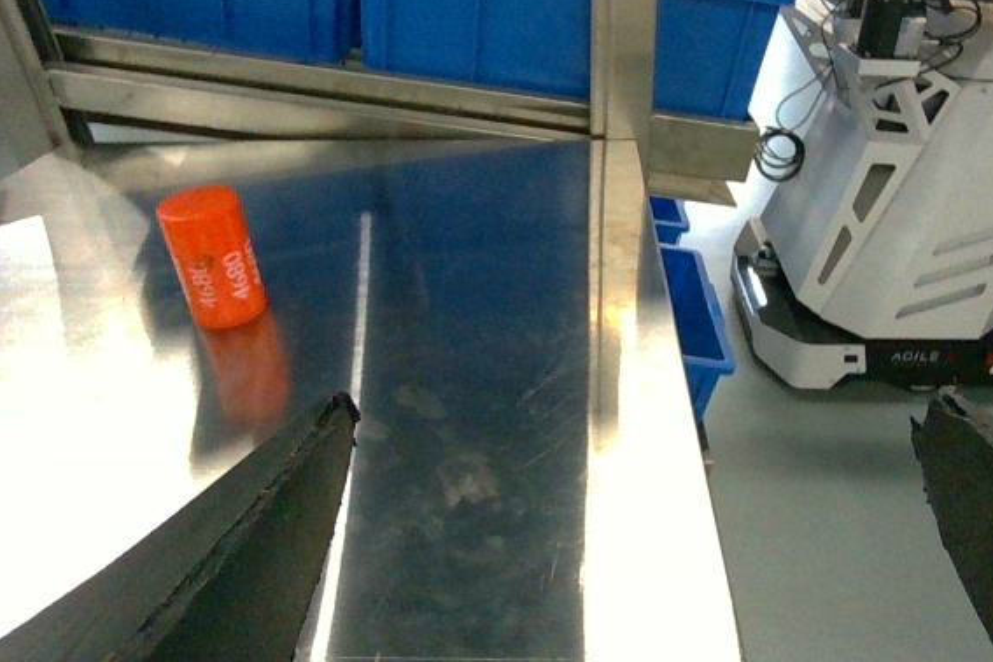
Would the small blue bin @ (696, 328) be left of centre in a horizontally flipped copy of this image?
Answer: yes
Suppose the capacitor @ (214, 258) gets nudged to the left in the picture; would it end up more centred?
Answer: no
